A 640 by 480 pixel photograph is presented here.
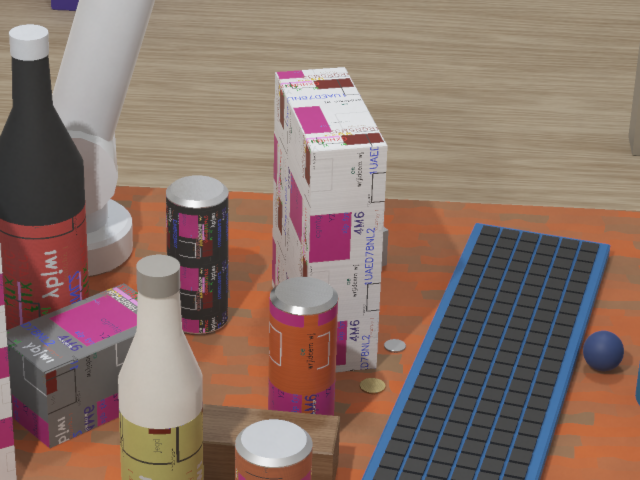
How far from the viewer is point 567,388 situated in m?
1.571

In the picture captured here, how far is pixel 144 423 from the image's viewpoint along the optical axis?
1320 millimetres

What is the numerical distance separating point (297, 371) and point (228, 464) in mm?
90

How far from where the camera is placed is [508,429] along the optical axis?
1.498 m

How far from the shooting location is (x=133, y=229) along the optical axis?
1.793 metres

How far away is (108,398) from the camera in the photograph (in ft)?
4.952

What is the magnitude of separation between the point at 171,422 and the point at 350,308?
11.16 inches

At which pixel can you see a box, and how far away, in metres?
[330,201], 1.505 metres

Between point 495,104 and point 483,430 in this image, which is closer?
point 483,430

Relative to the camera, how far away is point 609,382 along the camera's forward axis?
158.9cm

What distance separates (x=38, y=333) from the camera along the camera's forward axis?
1499 mm

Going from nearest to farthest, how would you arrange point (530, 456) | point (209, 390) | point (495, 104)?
point (530, 456) → point (209, 390) → point (495, 104)

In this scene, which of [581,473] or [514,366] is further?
[514,366]

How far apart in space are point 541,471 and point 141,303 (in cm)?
37.1

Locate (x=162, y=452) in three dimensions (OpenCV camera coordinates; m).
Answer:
(-0.112, 0.151, 1.331)

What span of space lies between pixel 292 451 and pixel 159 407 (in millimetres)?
106

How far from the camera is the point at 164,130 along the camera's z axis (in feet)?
12.731

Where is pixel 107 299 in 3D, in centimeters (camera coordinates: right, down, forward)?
(-17.5, 4.9, 154.6)
